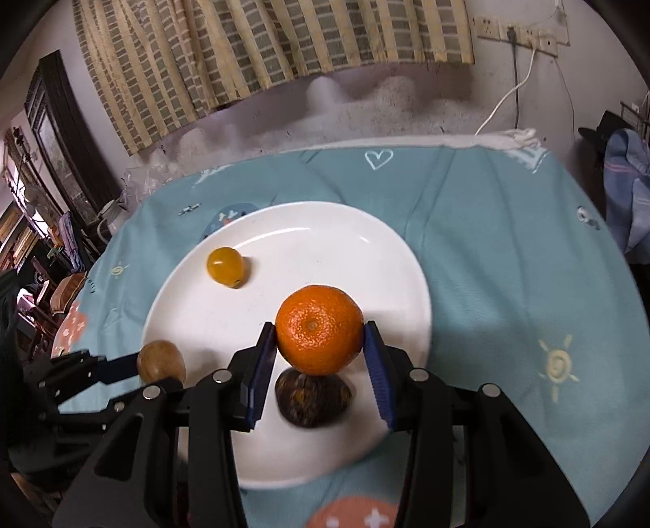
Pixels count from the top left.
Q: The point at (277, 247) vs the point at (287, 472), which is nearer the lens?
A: The point at (287, 472).
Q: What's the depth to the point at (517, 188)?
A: 212 millimeters.
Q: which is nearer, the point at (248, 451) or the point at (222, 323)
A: The point at (248, 451).
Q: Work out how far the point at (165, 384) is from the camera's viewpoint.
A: 123 millimeters.
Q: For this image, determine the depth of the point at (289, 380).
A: 142 millimeters.
